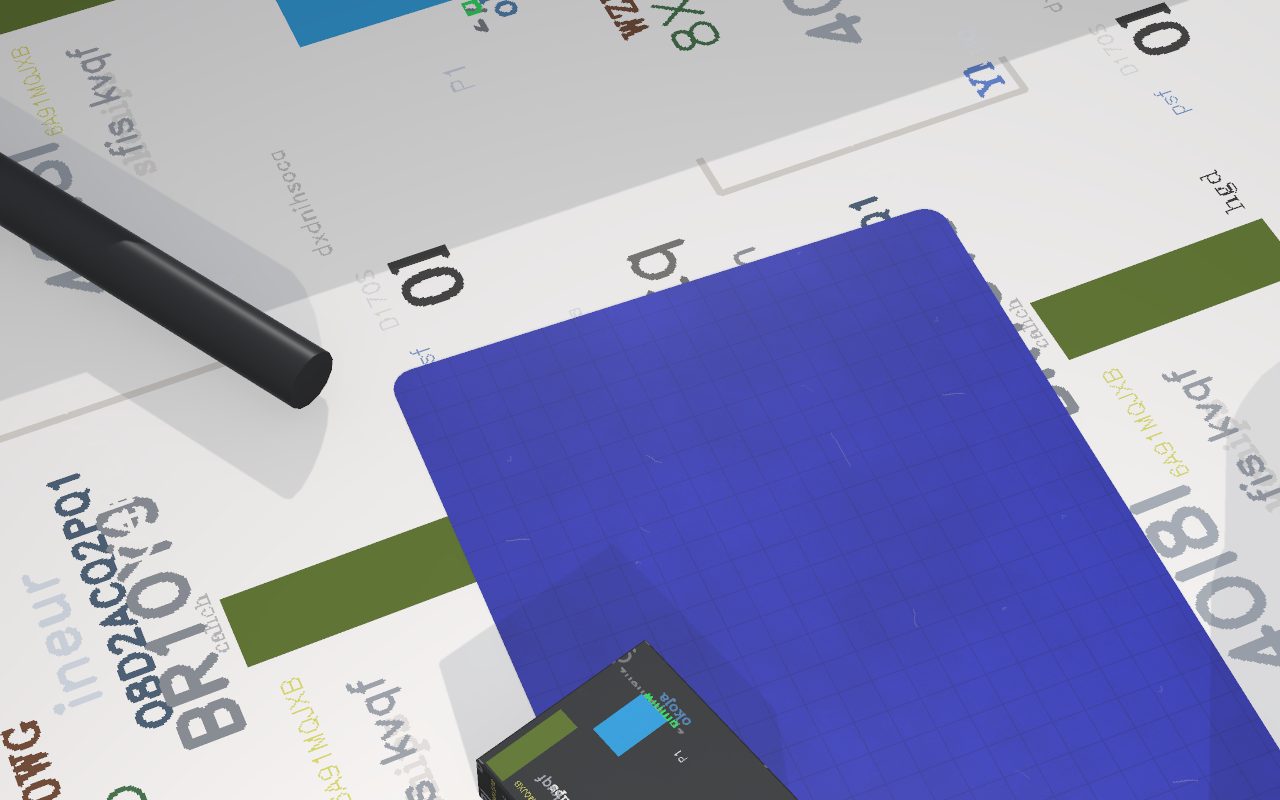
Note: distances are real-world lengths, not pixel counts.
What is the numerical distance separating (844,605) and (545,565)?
11.0 cm

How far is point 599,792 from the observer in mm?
839

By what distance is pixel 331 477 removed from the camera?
94.5cm

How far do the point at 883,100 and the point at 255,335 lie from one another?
0.948ft

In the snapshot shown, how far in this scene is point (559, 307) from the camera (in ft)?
3.262

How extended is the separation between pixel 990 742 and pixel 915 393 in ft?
0.499

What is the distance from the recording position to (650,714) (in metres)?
0.856

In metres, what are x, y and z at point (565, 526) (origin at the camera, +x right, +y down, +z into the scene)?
(-0.028, 0.047, 0.933)

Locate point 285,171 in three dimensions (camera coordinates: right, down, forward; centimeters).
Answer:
(-14.5, -9.4, 103.4)

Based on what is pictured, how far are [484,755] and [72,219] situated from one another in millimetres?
289

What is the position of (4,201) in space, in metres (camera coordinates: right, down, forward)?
(-0.250, -0.078, 0.994)

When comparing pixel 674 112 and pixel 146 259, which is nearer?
pixel 146 259

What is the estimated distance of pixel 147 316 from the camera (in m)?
0.978

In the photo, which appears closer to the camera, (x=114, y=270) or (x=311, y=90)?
(x=114, y=270)

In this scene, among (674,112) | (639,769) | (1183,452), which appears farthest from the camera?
(674,112)

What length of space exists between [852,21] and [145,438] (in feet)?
1.170

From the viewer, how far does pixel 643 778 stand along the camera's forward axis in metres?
0.842

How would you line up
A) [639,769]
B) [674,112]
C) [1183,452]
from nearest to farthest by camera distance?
[639,769] < [1183,452] < [674,112]

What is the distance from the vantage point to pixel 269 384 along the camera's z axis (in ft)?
3.120

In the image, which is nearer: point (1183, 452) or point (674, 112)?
point (1183, 452)

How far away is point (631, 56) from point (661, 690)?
0.325m

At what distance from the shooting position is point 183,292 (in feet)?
3.163

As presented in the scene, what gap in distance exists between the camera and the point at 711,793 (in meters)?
0.839
